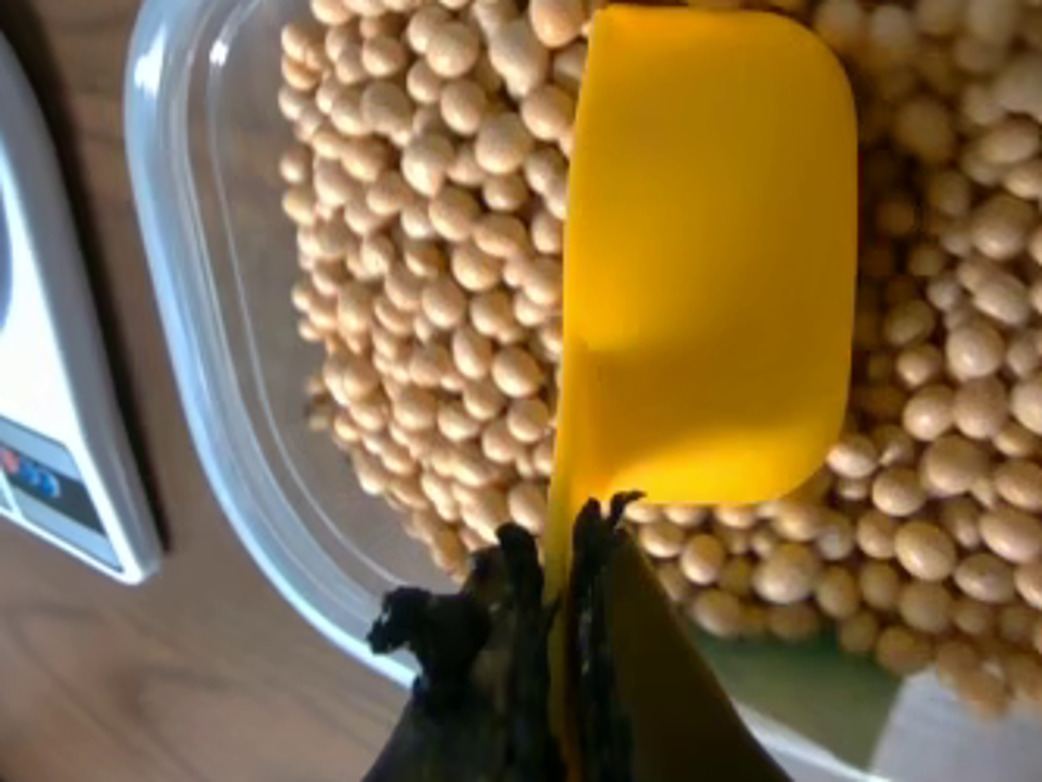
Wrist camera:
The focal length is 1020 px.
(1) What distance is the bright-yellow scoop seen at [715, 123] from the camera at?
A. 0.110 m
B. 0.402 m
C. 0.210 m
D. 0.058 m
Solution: A
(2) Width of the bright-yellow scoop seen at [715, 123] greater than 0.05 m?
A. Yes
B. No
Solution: B
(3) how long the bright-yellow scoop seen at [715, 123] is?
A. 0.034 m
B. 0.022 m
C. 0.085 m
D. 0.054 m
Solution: D
